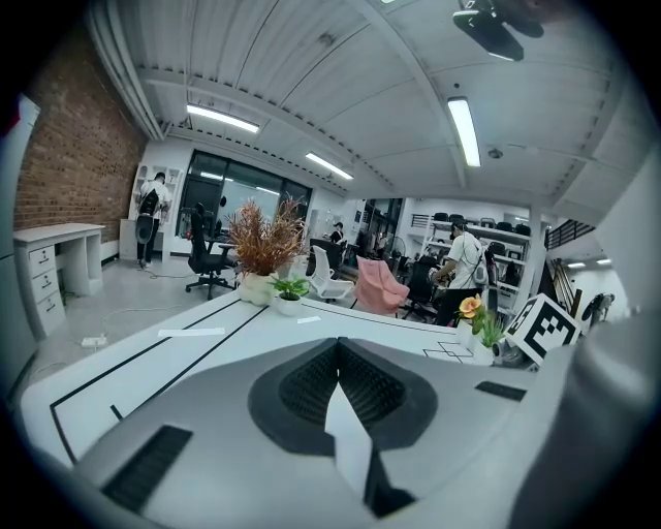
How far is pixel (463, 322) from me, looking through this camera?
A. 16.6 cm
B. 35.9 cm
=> B. 35.9 cm
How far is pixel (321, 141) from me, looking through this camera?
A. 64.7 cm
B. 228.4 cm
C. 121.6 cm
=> B. 228.4 cm
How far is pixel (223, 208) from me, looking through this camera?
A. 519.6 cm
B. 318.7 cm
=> B. 318.7 cm
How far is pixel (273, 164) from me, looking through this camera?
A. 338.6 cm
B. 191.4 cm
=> A. 338.6 cm
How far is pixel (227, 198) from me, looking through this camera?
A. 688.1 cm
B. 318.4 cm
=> B. 318.4 cm
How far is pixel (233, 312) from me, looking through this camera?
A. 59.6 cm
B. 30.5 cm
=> B. 30.5 cm
